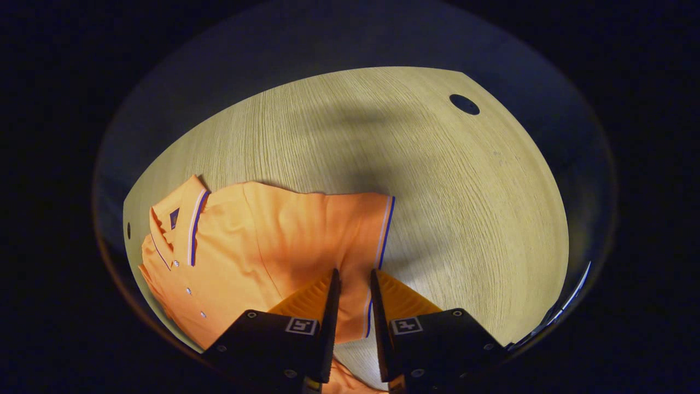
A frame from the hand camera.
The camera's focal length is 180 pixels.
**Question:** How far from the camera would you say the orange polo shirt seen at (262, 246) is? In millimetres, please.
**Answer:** 141 millimetres

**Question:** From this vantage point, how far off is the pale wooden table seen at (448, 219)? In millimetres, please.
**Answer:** 145 millimetres

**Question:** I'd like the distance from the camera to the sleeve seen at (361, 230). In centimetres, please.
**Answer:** 14.7 centimetres

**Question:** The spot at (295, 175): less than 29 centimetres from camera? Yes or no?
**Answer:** yes

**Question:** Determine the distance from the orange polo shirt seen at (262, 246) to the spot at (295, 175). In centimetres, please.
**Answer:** 8.3 centimetres

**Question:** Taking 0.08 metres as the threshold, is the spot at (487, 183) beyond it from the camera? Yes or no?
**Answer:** yes

